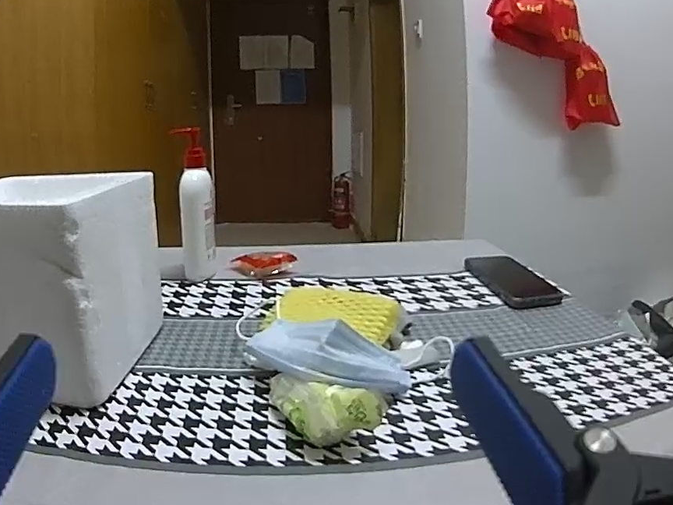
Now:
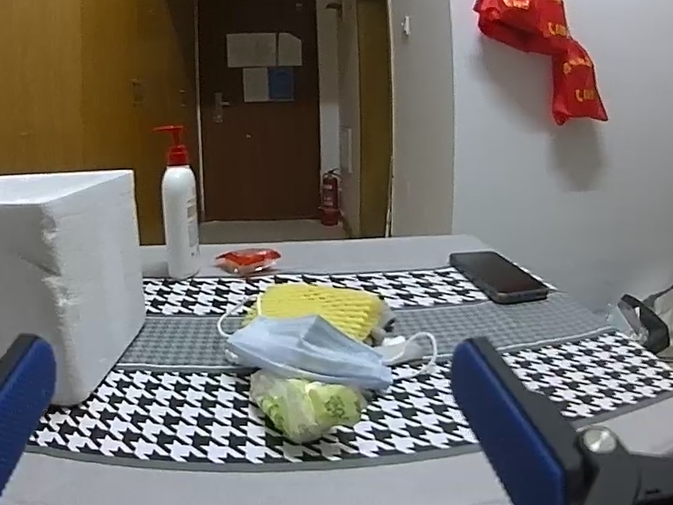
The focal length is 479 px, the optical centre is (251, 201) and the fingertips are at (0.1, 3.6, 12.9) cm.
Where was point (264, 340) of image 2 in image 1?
[284, 344]
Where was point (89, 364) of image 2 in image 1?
[108, 366]
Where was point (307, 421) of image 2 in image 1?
[329, 424]
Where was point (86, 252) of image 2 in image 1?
[106, 253]
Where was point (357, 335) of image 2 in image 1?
[377, 339]
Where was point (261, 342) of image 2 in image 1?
[280, 345]
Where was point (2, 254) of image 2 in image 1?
[22, 255]
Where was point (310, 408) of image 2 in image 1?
[331, 412]
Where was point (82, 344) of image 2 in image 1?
[101, 347]
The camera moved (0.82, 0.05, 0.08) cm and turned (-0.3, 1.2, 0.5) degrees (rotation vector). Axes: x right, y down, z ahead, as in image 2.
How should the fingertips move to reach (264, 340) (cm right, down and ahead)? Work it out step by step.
In image 1: (284, 344)
Lens distortion: too large to triangulate
Depth by eye ≈ 35.9 cm
Right of the camera ≈ 1.0 cm
Down from the camera ≈ 10.7 cm
Offset = (right, down, depth) − fingertips = (1.0, 10.7, 35.9) − (0.1, 3.6, 12.9) = (0.9, 7.1, 23.0) cm
Would the fingertips close on that exact spot? no
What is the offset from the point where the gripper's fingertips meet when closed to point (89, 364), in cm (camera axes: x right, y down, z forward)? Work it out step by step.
In image 1: (108, 366)
Lens distortion: too large to triangulate
Depth by eye ≈ 34.3 cm
Right of the camera ≈ -12.6 cm
Down from the camera ≈ 12.7 cm
Offset = (right, down, depth) − fingertips = (-12.6, 12.7, 34.3) − (0.1, 3.6, 12.9) = (-12.7, 9.1, 21.4) cm
Would the fingertips close on that exact spot? no
